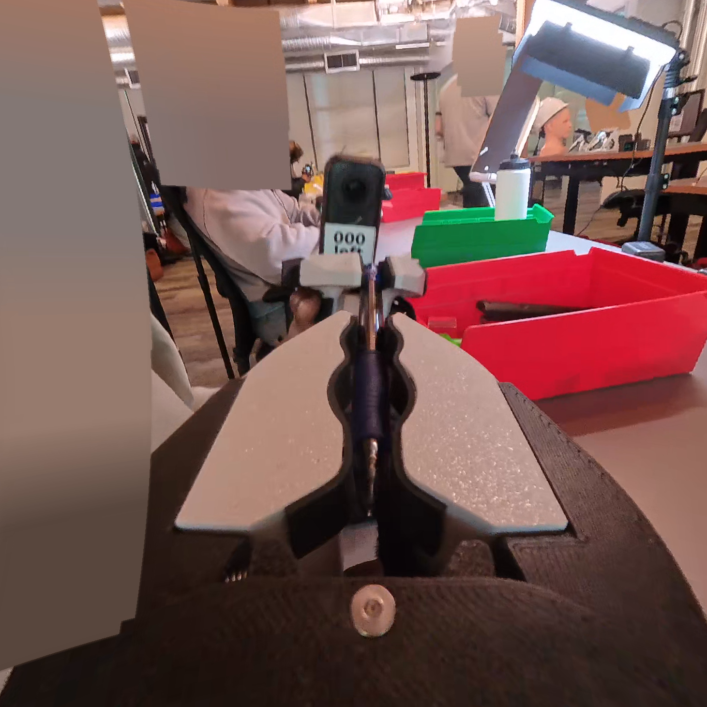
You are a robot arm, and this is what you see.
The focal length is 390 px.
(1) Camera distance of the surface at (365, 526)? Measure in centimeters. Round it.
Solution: From where the picture was taken, the surface at (365, 526) is about 30 centimeters away.
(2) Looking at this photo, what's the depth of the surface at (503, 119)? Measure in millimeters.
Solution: The surface at (503, 119) sits 1189 millimeters from the camera.
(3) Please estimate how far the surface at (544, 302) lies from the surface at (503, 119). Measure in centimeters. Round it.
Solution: The vector from the surface at (544, 302) to the surface at (503, 119) has a length of 94 centimeters.
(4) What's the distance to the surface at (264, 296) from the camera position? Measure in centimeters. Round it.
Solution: The z-distance from the camera to the surface at (264, 296) is 109 centimeters.
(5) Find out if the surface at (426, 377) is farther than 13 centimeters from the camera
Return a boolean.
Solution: False
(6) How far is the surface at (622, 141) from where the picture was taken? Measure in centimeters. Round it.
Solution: Looking through the camera, the surface at (622, 141) is about 211 centimeters away.
